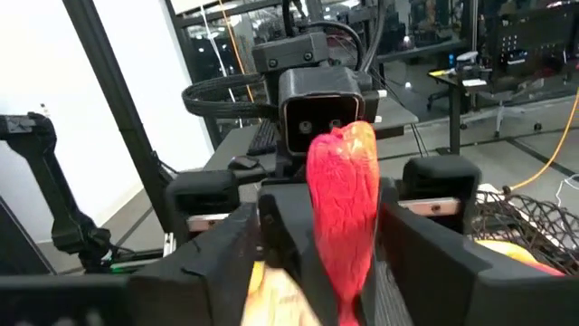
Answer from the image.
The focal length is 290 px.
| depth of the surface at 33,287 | 0.03 m |
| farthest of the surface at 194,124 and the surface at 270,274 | the surface at 194,124 |
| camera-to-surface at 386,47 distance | 3.38 m |
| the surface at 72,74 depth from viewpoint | 2.48 m |
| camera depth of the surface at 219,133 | 3.67 m |
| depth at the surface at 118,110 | 0.55 m |
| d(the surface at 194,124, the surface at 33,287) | 3.87 m |
